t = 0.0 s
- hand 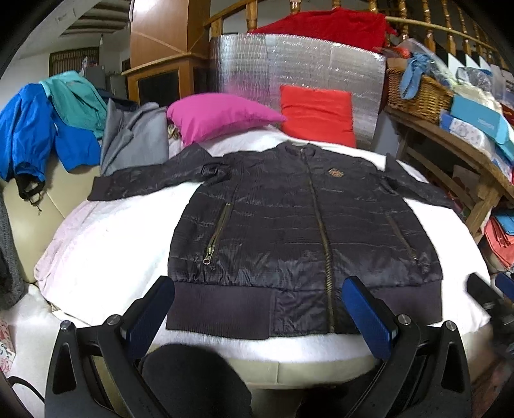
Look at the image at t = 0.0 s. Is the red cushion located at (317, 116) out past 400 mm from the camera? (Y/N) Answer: Y.
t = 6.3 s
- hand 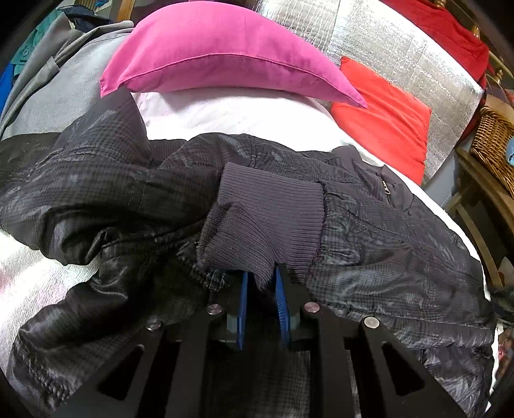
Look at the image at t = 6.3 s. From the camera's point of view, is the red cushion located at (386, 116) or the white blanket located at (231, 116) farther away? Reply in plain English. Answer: Looks like the red cushion.
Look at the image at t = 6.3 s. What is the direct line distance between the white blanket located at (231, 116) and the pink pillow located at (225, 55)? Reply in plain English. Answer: Best guess: 104 mm.
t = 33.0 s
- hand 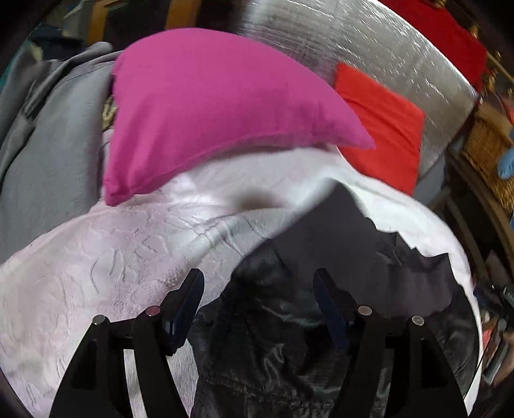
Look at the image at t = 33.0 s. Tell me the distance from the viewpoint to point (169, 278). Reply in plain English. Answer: 184 mm, roughly.
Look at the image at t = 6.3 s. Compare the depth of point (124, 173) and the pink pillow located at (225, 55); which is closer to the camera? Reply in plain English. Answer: Point (124, 173) is in front.
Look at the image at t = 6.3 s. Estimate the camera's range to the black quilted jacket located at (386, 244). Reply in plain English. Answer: It's 155 mm away.
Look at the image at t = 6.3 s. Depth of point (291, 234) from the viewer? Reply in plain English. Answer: It's roughly 128 mm from the lens.
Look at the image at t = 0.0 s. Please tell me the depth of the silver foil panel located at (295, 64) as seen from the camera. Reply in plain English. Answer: 830 mm, roughly.
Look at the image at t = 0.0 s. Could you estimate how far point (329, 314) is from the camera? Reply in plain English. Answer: About 218 mm from the camera.
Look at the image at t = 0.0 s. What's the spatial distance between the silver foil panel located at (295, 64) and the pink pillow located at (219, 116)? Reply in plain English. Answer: Straight line: 683 mm.
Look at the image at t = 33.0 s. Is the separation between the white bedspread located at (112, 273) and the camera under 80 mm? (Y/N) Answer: N.
